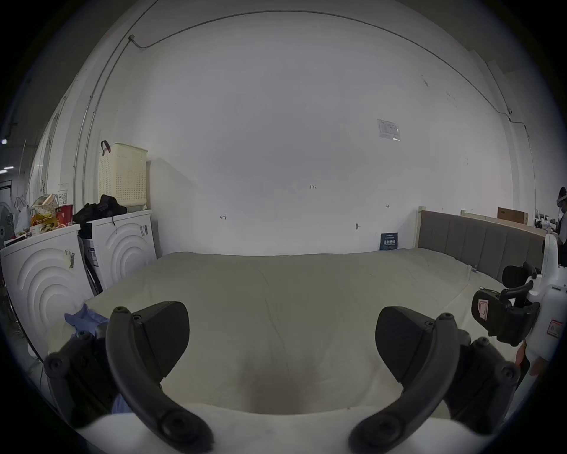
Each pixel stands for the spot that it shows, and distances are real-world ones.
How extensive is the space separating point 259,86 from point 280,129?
0.437m

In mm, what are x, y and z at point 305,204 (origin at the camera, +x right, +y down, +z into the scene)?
(147, -163, 1143)

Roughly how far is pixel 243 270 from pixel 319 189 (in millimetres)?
727

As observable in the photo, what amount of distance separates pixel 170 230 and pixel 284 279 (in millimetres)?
1039

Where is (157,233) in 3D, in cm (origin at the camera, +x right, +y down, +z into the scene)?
(-109.3, 5.2, 117.9)

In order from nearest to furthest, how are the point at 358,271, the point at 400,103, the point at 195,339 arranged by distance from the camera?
the point at 195,339 → the point at 358,271 → the point at 400,103

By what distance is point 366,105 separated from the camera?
1.004 m

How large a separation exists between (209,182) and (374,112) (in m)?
1.414

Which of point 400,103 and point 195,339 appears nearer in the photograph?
point 195,339

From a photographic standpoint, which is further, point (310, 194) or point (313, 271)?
point (310, 194)

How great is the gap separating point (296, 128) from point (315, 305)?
1.103 m

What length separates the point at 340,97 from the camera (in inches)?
39.38

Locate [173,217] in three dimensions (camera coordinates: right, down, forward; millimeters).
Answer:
(-883, -80, 1158)

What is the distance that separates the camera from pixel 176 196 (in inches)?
44.51

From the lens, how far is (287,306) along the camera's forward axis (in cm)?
54.6

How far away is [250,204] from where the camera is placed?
45.03 inches

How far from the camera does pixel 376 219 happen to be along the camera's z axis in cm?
116.0

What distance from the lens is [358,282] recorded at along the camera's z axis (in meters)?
0.691

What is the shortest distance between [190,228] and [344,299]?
3.788 ft

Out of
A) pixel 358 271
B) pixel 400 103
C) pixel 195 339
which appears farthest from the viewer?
pixel 400 103

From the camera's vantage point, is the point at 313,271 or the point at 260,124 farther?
the point at 260,124

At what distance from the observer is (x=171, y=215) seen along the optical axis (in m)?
1.154

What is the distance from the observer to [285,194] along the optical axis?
1133mm
